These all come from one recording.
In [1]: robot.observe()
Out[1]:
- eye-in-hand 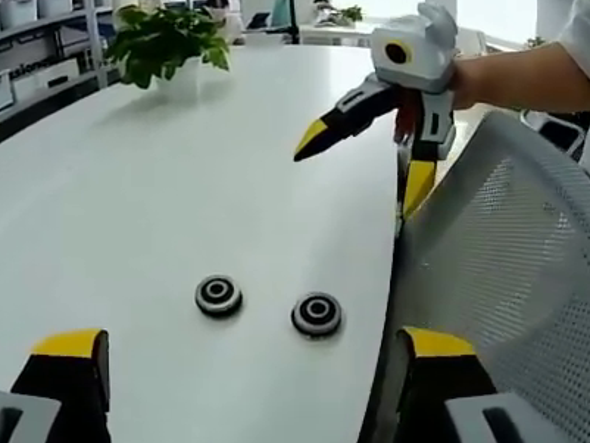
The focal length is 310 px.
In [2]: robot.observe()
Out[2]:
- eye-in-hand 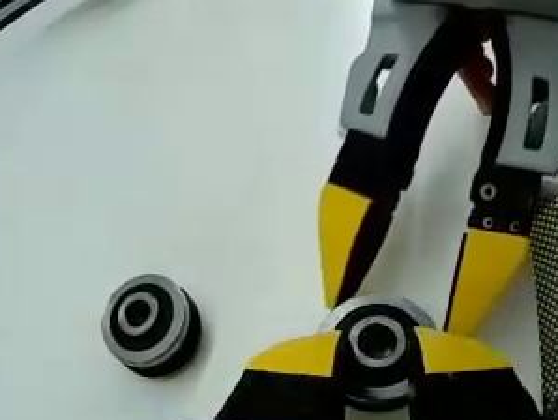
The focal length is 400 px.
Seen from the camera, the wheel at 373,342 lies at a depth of 0.13 metres.
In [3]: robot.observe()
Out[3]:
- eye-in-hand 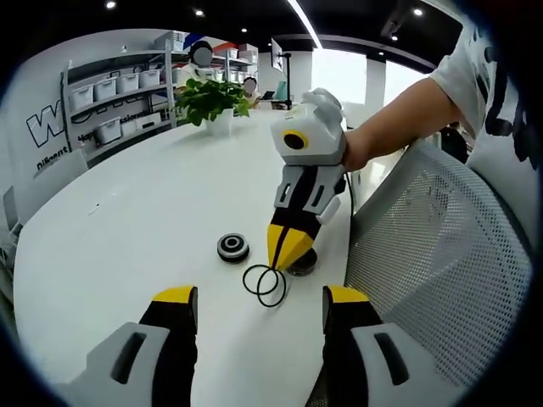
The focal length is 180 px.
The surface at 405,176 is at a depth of 0.22 metres.
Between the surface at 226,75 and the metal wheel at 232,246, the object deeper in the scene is the surface at 226,75.
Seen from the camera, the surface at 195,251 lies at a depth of 0.25 metres.
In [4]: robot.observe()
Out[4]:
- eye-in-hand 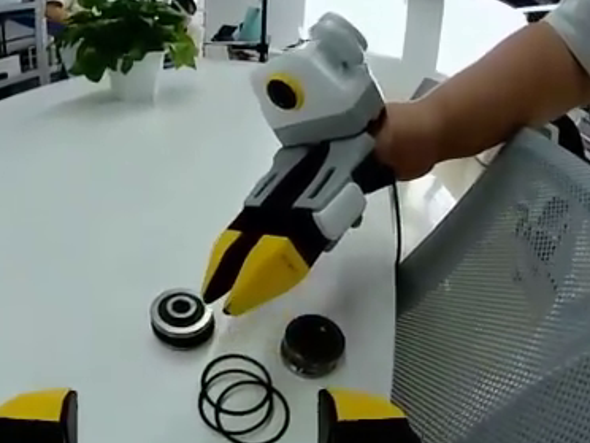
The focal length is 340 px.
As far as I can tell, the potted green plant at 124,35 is 0.62 metres from the camera.
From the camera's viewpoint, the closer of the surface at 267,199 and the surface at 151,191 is the surface at 267,199.
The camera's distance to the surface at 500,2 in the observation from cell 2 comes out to 0.11 metres.
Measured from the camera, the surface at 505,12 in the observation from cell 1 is 3.20 metres away.
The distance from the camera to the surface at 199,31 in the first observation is 0.70 metres.
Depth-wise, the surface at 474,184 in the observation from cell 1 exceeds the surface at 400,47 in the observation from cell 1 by 0.04 metres.
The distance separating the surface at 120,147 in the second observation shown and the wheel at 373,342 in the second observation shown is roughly 0.23 metres.
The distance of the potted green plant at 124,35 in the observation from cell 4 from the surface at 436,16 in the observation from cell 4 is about 5.05 metres.
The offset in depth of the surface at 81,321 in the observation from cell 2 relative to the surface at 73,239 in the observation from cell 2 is -0.04 metres.
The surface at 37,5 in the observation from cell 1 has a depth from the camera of 1.21 metres.
